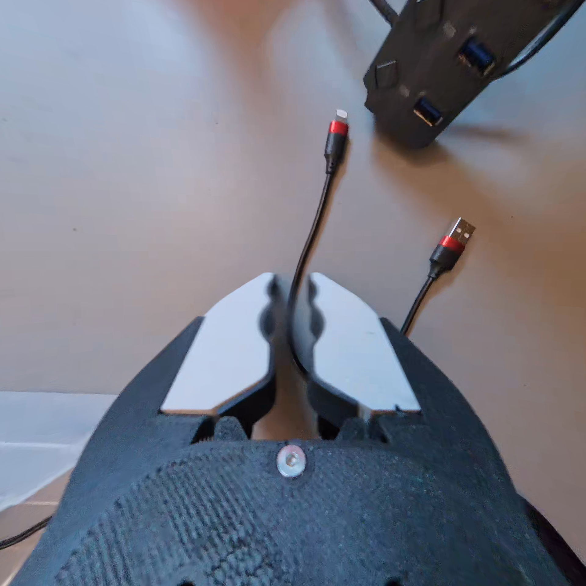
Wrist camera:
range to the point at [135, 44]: 13.3 centimetres
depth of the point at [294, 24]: 13.3 centimetres
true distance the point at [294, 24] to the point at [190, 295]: 16.0 centimetres
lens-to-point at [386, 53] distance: 10.6 centimetres
